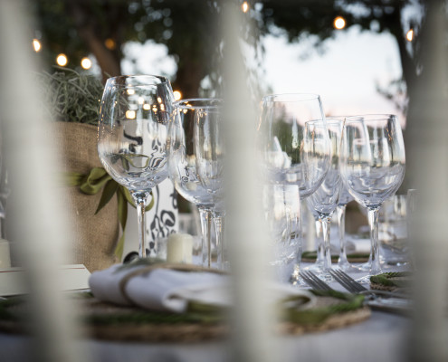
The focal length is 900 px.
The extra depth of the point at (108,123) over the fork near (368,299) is 0.25 m.
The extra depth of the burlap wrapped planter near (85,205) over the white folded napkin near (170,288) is 0.54 m.
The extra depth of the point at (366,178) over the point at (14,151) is 0.69 m.
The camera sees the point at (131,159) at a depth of 1.23 m.
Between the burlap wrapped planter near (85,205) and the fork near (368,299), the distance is 0.57 m.
